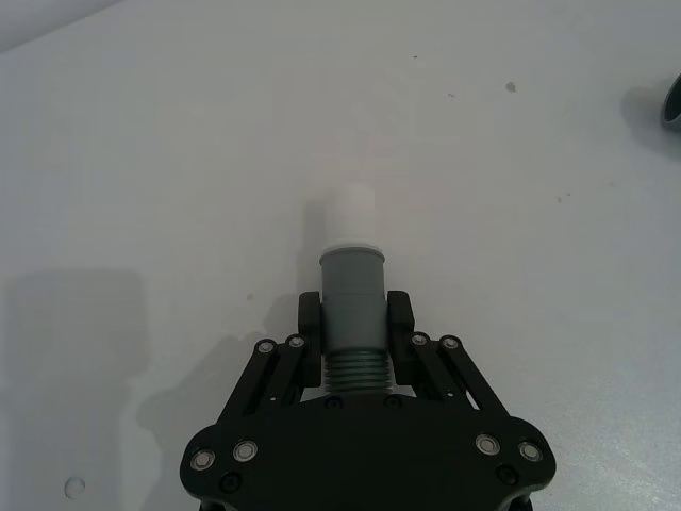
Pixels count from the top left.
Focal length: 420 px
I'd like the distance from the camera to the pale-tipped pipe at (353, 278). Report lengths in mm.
155
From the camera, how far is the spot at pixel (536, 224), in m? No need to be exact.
0.19
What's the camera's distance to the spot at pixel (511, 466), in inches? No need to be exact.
4
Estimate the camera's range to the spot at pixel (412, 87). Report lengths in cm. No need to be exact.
22
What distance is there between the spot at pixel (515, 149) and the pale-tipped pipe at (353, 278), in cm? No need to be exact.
11
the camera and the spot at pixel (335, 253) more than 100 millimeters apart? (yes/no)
yes
